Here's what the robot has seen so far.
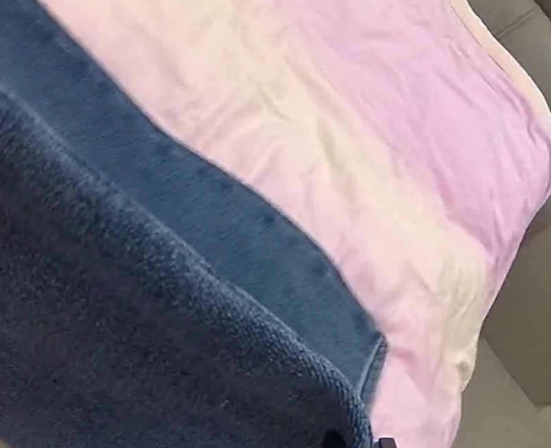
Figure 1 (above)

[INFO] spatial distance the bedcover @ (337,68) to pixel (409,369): 380 mm
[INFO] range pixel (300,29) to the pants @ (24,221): 555 mm
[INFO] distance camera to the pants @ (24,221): 131 mm
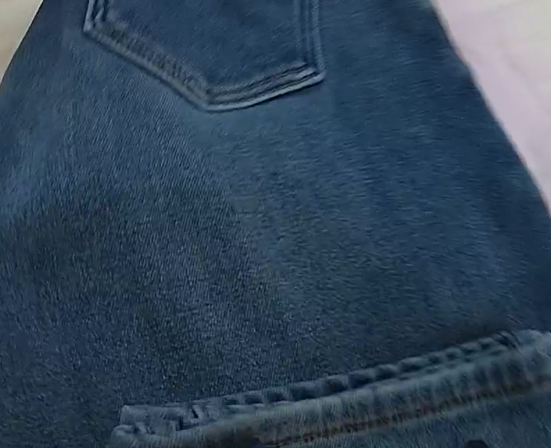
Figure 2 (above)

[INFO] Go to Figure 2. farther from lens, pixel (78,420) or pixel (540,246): Pixel (540,246)
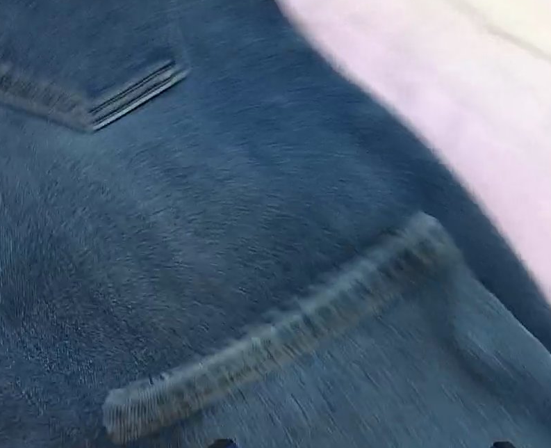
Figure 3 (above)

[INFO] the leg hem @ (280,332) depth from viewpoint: 202 mm
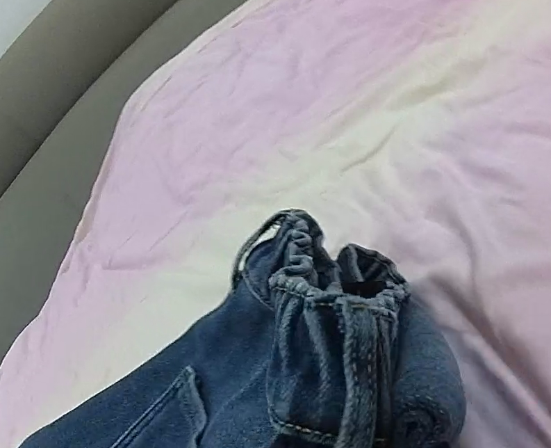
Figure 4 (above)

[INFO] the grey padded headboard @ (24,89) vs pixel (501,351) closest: Pixel (501,351)
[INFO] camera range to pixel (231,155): 625 mm
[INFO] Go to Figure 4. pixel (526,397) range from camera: 194 mm
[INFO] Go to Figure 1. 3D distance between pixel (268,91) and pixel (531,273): 660 mm
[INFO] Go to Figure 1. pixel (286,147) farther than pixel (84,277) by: 373 mm
